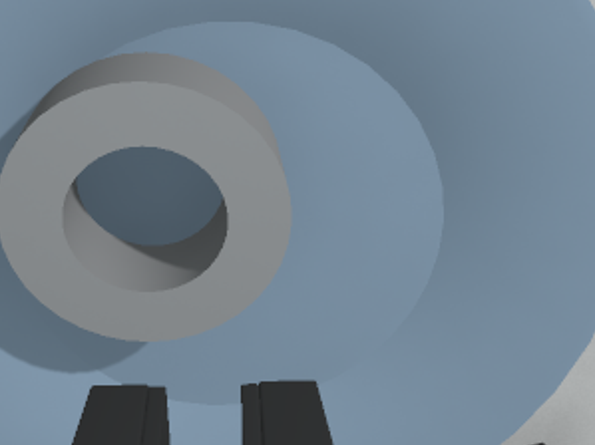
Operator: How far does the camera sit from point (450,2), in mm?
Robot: 147
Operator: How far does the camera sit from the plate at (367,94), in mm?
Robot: 162
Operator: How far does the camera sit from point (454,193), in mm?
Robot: 174
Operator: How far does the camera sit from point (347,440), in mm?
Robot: 198
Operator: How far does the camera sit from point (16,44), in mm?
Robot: 142
